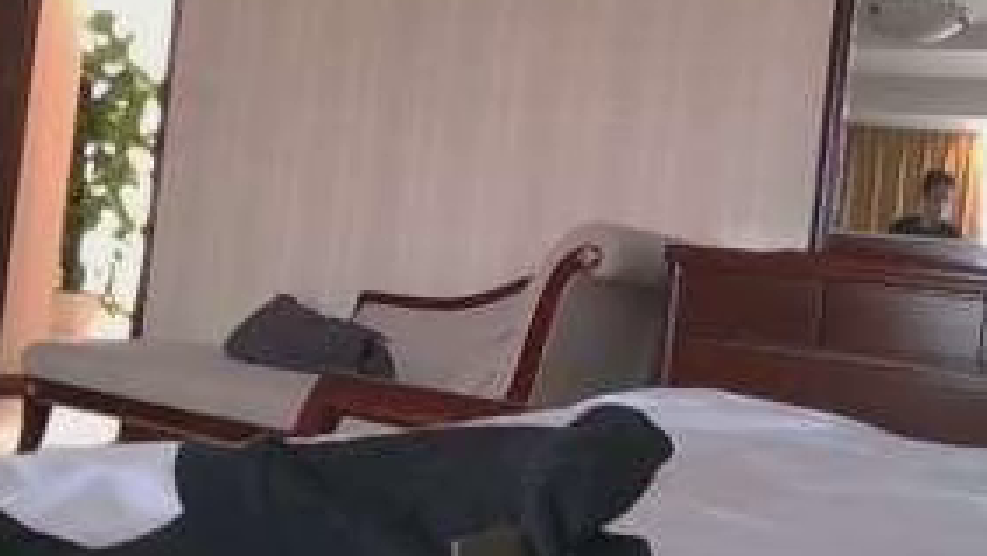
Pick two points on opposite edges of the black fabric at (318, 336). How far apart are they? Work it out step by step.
Real size ≈ 45.1 cm
Edge pixels: (242, 324), (387, 348)
Apparent size = √((387 − 242)² + (348 − 324)²) = 147 px
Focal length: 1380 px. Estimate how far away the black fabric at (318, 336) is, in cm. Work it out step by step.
Distance = focal length × real size ÷ apparent size = 1380 × 45.1 ÷ 147 = 423.4 cm
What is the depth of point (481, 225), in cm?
420.7
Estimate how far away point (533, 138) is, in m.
4.139
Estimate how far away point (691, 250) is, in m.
3.365
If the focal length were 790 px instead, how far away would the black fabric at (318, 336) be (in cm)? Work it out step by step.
Distance = focal length × real size ÷ apparent size = 790 × 45.1 ÷ 147 = 242.4 cm
